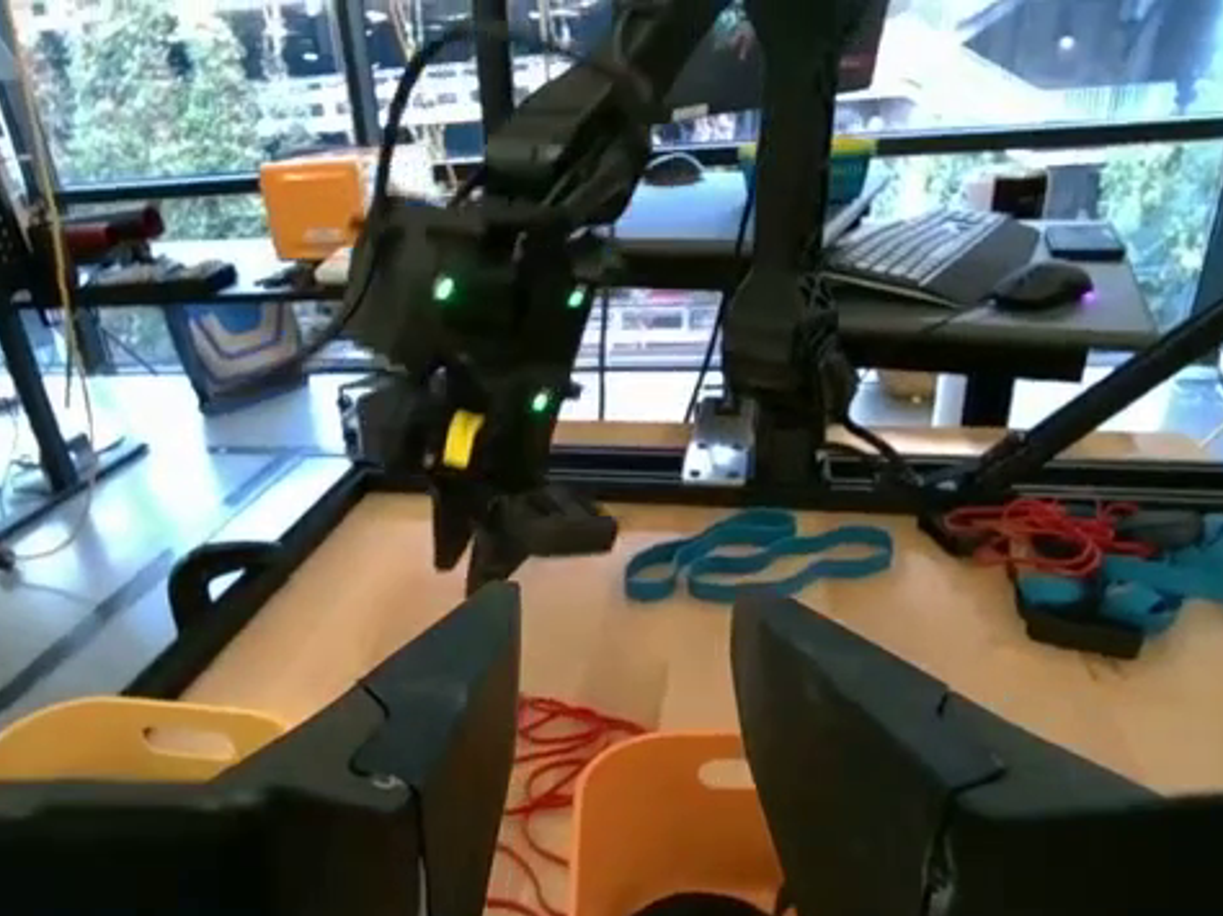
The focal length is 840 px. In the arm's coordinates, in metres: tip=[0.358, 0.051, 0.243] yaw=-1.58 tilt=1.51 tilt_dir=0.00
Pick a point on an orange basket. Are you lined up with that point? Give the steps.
Orange basket: at (672, 839)
Spot straight below the gripper: below the image
Error right in the image ~ 0.021 m
Error up in the image ~ 0.165 m
Image right, in the arm's axes = (cos(yaw), sin(yaw)) = (cos(-1.58), sin(-1.58)) = (-0.009, -1.000)
Image up, in the arm's axes = (-sin(yaw), cos(yaw)) = (1.000, -0.009)
Move = error right * image right + error up * image up = 0.021 * (-0.009, -1.000) + 0.165 * (1.000, -0.009) = (0.165, -0.022) m
Goal = tip + move = (0.358, 0.051) + (0.165, -0.022) = (0.523, 0.029) m
Distance to move = sqrt(0.165**2 + (-0.022)**2) = 0.166 m
Lined up (within 0.02 m)? 0.166 >= 0.02, so no
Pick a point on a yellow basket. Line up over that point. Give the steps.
Yellow basket: at (99, 736)
Spot straight below the gripper: below the image
Error right in the image ~ -0.234 m
Error up in the image ~ 0.205 m
Image right, in the arm's axes = (cos(yaw), sin(yaw)) = (cos(-1.58), sin(-1.58)) = (-0.009, -1.000)
Image up, in the arm's axes = (-sin(yaw), cos(yaw)) = (1.000, -0.009)
Move = error right * image right + error up * image up = -0.234 * (-0.009, -1.000) + 0.205 * (1.000, -0.009) = (0.207, 0.232) m
Goal = tip + move = (0.358, 0.051) + (0.207, 0.232) = (0.565, 0.283) m
Distance to move = sqrt(0.207**2 + 0.232**2) = 0.311 m
Lined up to begin with (within 0.02 m)? 0.311 >= 0.02, so no
